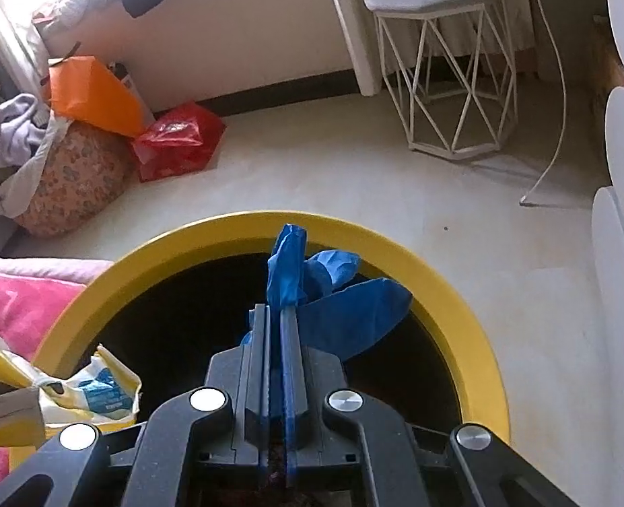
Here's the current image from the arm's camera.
The bunched blue disposable glove at (332, 296) appears at a camera distance of 13.3 centimetres.
The spot at (59, 339) appears at a camera distance of 22.7 centimetres.
The spot at (394, 415) appears at a camera distance of 7.9 centimetres.
The spot at (349, 66) appears at a camera distance of 133.2 centimetres.
The spot at (78, 356) appears at a camera distance of 23.2 centimetres.
The spot at (194, 31) appears at a camera distance of 131.5 centimetres.
The spot at (129, 312) is at a depth of 25.6 centimetres.
The spot at (288, 101) is at a depth of 150.5 centimetres.
